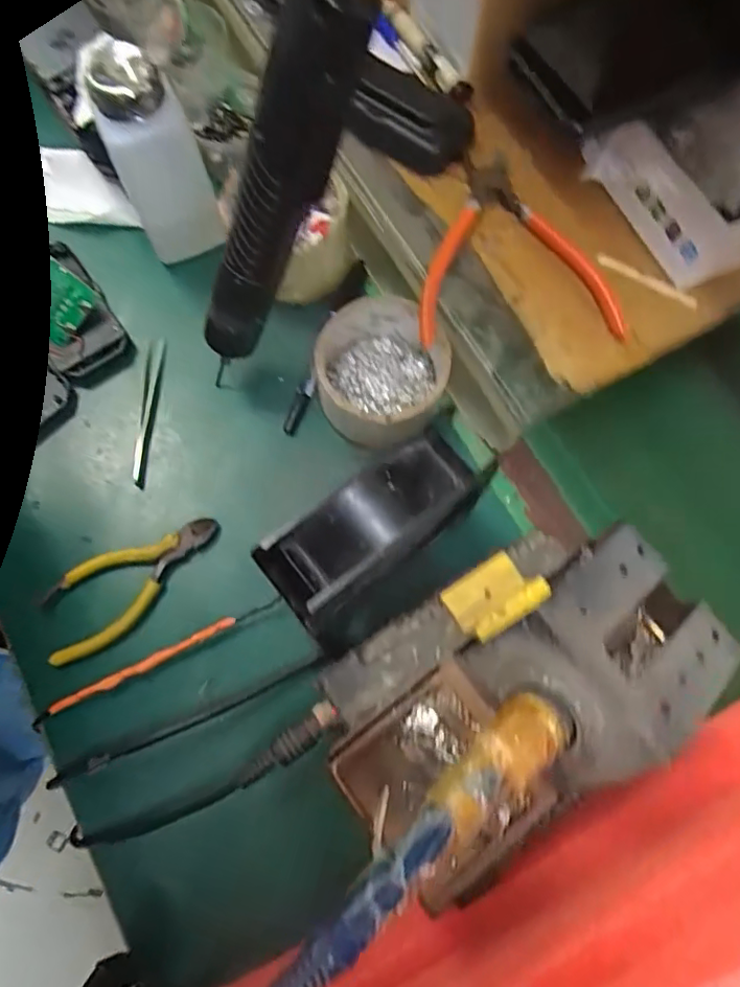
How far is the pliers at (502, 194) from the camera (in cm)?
38.5
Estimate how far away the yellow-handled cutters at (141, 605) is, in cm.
38.0
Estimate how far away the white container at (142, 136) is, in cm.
39.4
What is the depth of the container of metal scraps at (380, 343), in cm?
39.5
